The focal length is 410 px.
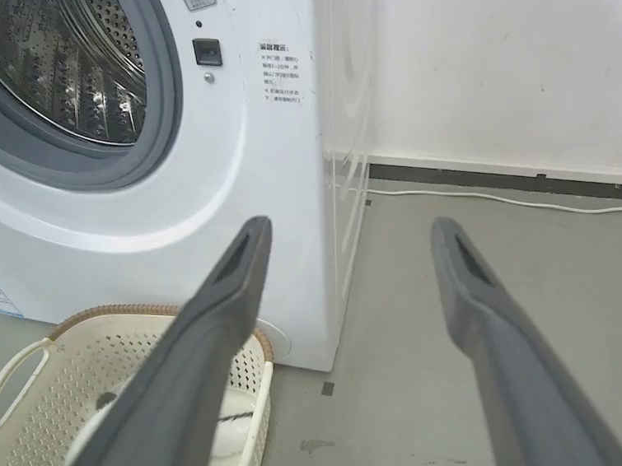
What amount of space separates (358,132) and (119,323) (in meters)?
0.439

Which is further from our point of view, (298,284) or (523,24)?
(523,24)

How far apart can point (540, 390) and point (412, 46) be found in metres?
0.810

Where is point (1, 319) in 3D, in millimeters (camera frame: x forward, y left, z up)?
(751, 552, -152)

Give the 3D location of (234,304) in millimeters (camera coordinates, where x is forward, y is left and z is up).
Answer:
(84, 16, -14)

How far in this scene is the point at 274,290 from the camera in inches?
19.20

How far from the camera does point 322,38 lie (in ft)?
1.001

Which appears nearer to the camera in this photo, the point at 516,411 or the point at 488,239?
the point at 516,411

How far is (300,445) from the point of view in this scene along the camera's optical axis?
1.831ft

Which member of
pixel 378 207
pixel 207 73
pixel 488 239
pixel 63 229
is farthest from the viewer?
pixel 378 207

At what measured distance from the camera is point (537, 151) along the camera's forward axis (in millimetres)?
833

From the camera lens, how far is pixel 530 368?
6.7 centimetres

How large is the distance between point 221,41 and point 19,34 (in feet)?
1.264

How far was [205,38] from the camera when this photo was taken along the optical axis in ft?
1.059

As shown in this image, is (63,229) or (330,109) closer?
(330,109)

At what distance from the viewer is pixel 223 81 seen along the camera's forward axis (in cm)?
34.4

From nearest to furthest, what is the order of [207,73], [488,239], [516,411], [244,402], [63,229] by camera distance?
[516,411]
[207,73]
[63,229]
[244,402]
[488,239]

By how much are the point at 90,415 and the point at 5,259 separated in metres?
0.249

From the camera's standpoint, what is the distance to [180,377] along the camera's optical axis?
6.9 centimetres

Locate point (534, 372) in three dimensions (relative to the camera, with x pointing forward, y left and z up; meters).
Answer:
(0.066, -0.037, -0.023)

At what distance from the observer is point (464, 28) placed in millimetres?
710

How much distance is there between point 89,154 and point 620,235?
970 mm

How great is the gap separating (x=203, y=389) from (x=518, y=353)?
0.055m
